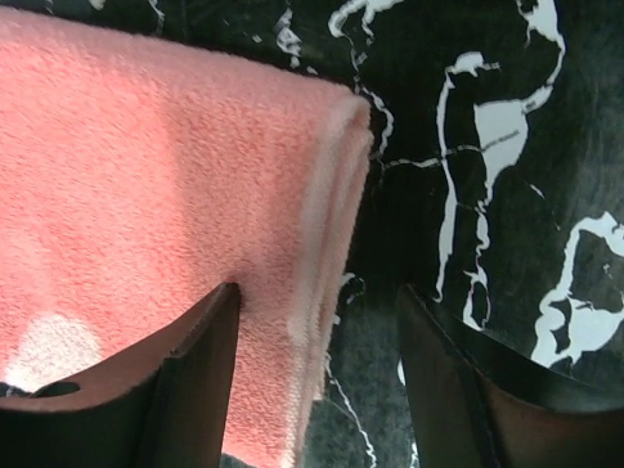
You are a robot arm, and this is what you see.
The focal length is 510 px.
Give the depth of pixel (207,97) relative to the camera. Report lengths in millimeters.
125mm from the camera.
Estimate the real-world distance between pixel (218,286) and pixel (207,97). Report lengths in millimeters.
Straight line: 51mm.
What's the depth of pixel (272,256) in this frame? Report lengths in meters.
Maybe 0.137m.
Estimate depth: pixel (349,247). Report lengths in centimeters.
Around 15.3cm.
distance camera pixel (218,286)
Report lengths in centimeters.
It's about 14.1cm away.
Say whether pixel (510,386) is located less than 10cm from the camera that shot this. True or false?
true
